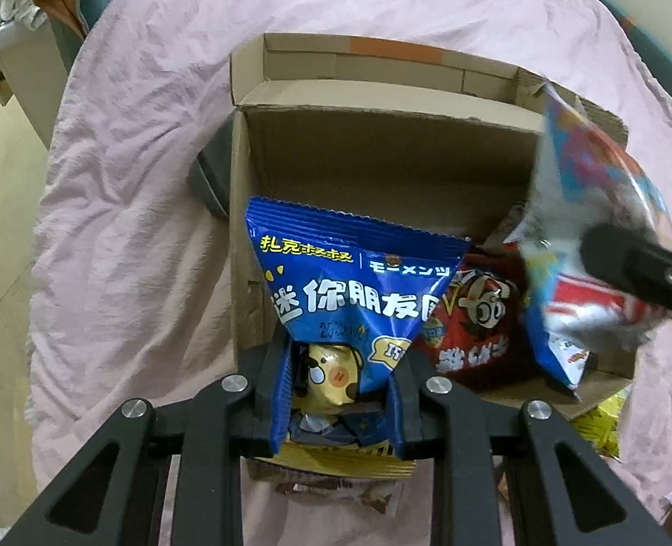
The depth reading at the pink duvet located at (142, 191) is 26.3 centimetres.
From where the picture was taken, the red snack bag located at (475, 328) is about 21.6 centimetres away.
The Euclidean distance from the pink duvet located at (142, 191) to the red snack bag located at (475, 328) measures 29.7 centimetres.
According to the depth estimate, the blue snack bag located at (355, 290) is 9.5 centimetres from the camera.
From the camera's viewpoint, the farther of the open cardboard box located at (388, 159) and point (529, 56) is point (529, 56).
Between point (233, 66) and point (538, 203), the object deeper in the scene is point (233, 66).
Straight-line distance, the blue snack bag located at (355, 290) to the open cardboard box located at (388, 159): 14.2 centimetres.
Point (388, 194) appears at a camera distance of 25.3 centimetres.
